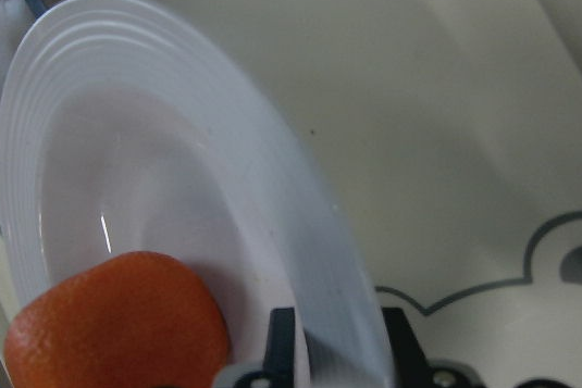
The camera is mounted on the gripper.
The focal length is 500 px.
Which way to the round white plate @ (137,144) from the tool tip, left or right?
Confirmed: left.

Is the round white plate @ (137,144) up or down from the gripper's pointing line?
Shift up.

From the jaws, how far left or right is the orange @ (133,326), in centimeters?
From here, 6.5 centimeters to the left.

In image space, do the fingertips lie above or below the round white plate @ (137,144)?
The fingertips appear below the round white plate @ (137,144) in the photo.

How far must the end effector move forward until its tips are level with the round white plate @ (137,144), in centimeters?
It's 3.4 centimeters.

